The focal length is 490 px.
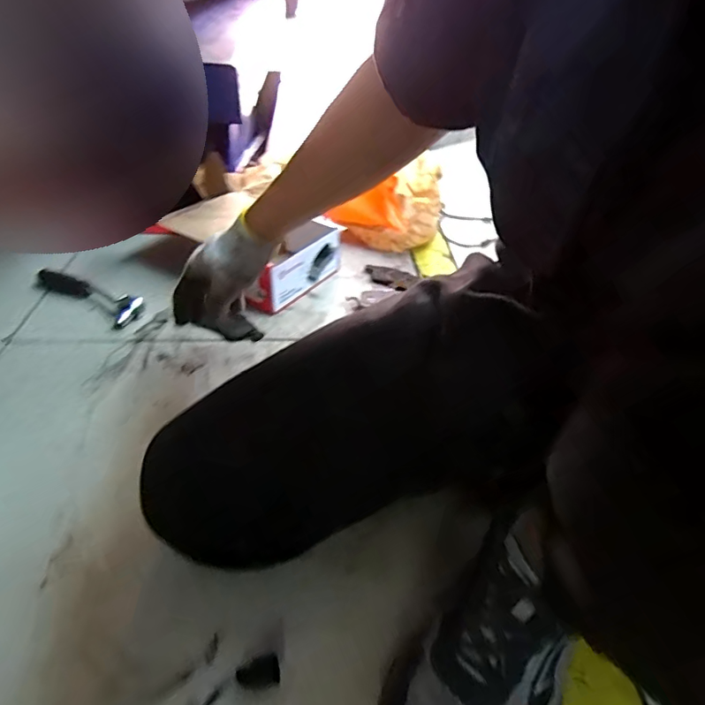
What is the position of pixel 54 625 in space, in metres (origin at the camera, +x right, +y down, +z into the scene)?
(-0.241, 0.221, 0.398)

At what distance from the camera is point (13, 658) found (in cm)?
38.2

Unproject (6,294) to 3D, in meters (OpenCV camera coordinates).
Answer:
(-0.529, -0.089, 0.753)

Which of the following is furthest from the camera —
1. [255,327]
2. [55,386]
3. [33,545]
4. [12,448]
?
[255,327]

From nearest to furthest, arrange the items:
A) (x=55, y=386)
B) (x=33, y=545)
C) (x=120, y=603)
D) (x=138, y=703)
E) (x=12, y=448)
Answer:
(x=138, y=703)
(x=120, y=603)
(x=33, y=545)
(x=12, y=448)
(x=55, y=386)

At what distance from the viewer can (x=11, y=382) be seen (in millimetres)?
596

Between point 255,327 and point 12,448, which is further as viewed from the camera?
point 255,327

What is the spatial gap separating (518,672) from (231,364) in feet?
1.545

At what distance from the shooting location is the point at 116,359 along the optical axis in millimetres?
656

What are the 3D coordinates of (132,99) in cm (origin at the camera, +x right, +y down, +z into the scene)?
(-37.0, -42.4, 82.5)

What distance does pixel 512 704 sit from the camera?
0.336 meters

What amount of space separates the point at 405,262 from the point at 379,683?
2.181 ft

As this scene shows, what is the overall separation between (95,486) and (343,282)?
1.561ft

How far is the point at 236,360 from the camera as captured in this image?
66.8cm

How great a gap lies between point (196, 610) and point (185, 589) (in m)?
0.020

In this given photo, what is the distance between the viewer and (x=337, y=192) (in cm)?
46.4

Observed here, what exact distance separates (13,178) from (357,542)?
2.509 feet

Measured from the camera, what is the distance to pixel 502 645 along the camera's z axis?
0.340m

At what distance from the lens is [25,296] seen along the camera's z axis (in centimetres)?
77.2

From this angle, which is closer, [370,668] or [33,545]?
[370,668]

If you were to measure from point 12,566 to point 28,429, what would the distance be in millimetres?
163

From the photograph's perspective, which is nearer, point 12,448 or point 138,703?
point 138,703

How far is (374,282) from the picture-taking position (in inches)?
32.49
